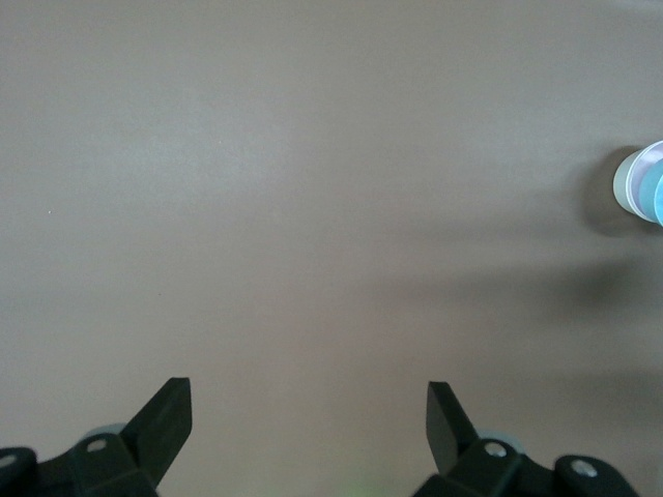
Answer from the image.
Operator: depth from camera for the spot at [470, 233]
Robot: 0.622 meters.
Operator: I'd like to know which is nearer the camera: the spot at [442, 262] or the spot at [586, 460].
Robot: The spot at [586, 460].
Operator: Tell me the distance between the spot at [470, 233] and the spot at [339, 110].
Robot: 0.275 meters.
